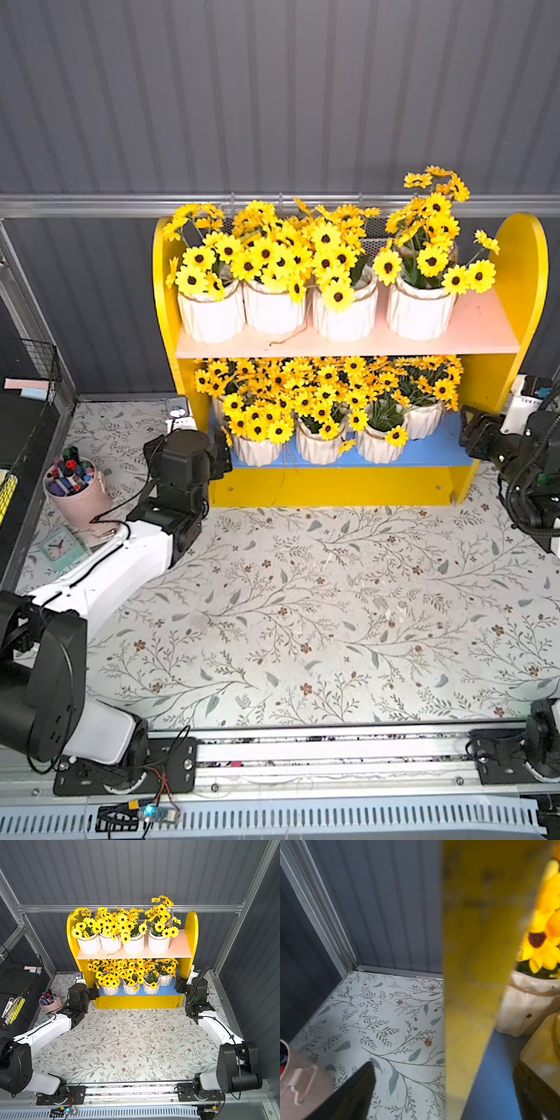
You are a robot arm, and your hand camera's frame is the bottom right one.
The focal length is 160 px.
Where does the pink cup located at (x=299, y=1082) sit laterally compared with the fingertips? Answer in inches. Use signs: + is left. 7.1
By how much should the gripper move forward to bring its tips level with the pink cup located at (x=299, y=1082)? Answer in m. 0.058
